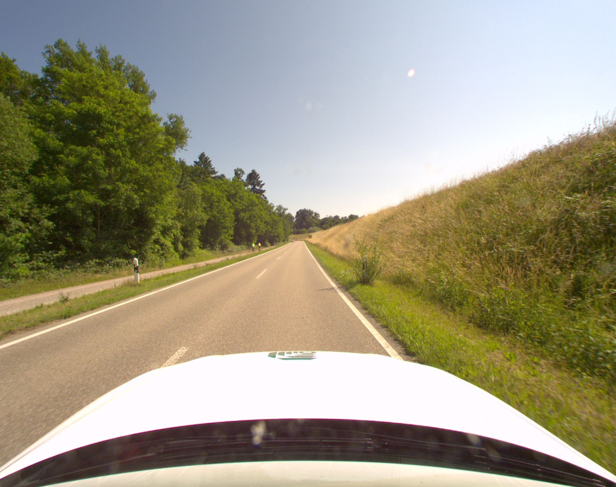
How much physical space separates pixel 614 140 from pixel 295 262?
1501cm

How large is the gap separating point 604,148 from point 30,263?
21243 millimetres

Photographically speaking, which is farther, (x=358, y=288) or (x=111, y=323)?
(x=358, y=288)

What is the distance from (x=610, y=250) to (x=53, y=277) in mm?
18932

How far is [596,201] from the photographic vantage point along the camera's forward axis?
6026 mm

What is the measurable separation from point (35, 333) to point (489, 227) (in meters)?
11.7

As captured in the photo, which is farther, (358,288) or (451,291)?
(358,288)

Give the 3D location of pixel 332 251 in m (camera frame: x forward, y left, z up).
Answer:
(27.36, -2.13, -0.68)

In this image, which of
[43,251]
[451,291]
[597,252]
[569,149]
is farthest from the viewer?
[43,251]

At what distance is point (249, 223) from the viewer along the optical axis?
5358 cm

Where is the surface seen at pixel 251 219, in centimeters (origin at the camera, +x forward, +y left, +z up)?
(5160, 1026, 426)

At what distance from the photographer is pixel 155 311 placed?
6.45 metres

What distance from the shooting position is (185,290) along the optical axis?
9.25 meters

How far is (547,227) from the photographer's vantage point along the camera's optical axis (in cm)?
698

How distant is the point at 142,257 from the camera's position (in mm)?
20315

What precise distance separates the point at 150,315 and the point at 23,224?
10.3 meters

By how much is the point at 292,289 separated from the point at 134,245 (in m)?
14.8

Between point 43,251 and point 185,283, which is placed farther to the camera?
point 43,251

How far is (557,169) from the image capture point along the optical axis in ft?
32.4

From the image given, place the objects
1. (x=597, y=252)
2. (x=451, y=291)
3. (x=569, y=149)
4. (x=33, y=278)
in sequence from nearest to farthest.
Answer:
1. (x=597, y=252)
2. (x=451, y=291)
3. (x=569, y=149)
4. (x=33, y=278)

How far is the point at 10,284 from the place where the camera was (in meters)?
11.0

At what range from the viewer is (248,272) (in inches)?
566

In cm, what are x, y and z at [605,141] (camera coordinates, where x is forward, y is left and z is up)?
(944, -882, 302)
